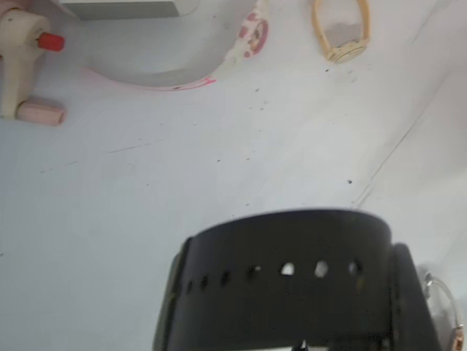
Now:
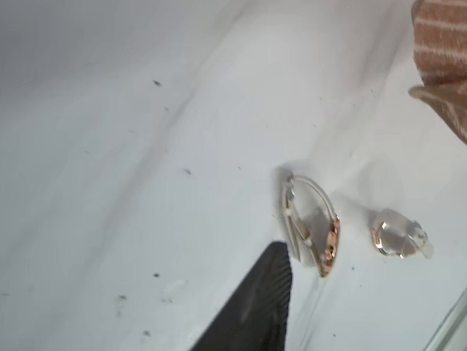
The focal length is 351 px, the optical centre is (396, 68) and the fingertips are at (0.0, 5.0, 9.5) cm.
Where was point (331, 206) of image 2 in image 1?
[456, 313]
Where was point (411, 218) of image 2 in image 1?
out of view
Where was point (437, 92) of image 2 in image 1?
out of view
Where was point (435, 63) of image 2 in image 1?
out of view
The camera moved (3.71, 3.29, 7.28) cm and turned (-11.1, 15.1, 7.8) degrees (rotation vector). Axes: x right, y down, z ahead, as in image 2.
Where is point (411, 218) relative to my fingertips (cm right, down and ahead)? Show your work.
Match in image 1: out of view, so can't triangulate
Estimated depth ≈ 31.6 cm
Right of the camera ≈ 1.3 cm
Down from the camera ≈ 12.6 cm
Offset = (right, down, depth) - fingertips = (1.3, 12.6, 31.6) - (0.0, 5.0, 9.5) = (1.3, 7.6, 22.1) cm
Between the fingers? no
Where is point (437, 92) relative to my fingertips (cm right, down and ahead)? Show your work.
Match in image 1: out of view, so can't triangulate
Estimated depth ≈ 16.9 cm
Right of the camera = (x - centre x) · depth / focal length = (437 - 396) · 16.9 / 351 = 2.0 cm
Down from the camera = (y - centre y) · depth / focal length = (92 - 68) · 16.9 / 351 = 1.2 cm
Offset = (right, down, depth) - fingertips = (2.0, 1.2, 16.9) - (0.0, 5.0, 9.5) = (2.0, -3.8, 7.4) cm
Between the fingers? no
